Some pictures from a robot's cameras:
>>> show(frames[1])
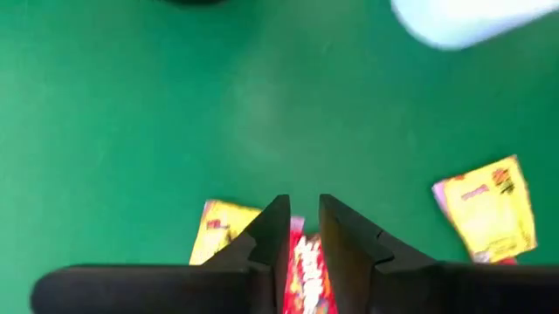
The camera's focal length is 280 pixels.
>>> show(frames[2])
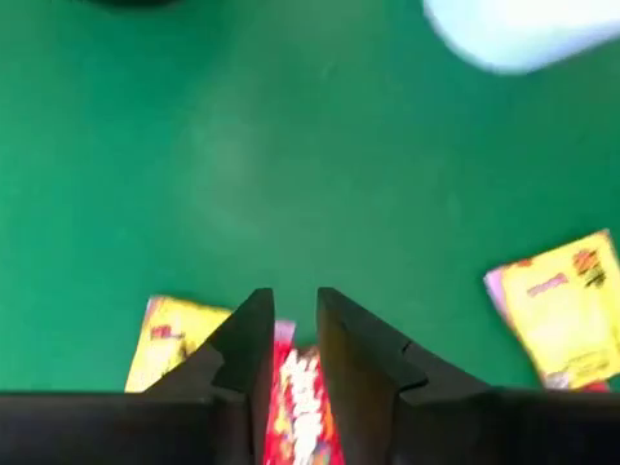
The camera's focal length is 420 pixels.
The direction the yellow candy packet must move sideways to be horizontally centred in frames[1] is left.
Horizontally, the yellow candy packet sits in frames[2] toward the right.
